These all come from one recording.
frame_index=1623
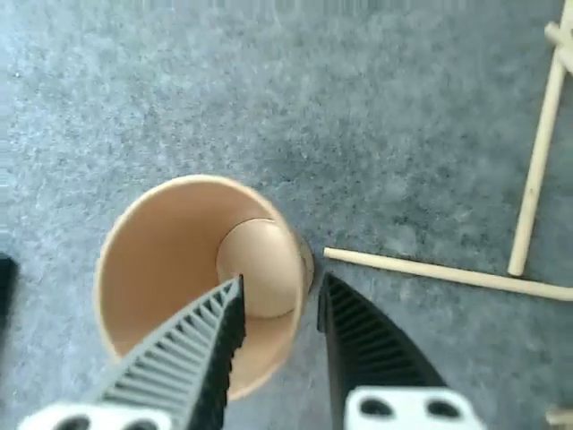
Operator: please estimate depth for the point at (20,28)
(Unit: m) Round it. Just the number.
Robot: 0.25
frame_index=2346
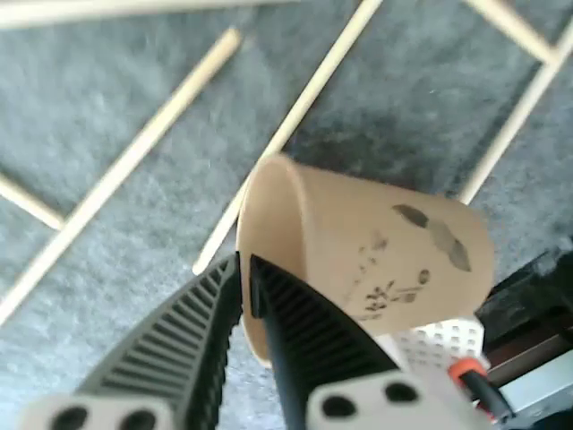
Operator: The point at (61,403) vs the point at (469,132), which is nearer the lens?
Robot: point at (61,403)
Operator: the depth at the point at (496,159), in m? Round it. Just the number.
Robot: 0.18
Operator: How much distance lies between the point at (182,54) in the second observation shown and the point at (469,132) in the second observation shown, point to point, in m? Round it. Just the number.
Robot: 0.12
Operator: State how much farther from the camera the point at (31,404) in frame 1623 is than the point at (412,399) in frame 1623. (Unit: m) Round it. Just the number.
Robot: 0.17
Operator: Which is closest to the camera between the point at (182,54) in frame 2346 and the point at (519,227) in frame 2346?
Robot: point at (182,54) in frame 2346
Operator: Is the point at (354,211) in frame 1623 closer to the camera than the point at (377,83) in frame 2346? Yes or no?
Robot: No
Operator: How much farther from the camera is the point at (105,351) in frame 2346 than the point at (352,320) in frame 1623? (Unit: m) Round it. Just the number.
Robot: 0.12
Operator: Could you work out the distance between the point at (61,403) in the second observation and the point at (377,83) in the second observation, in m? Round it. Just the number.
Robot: 0.14
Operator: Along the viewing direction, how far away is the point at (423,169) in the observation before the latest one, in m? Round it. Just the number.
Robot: 0.20
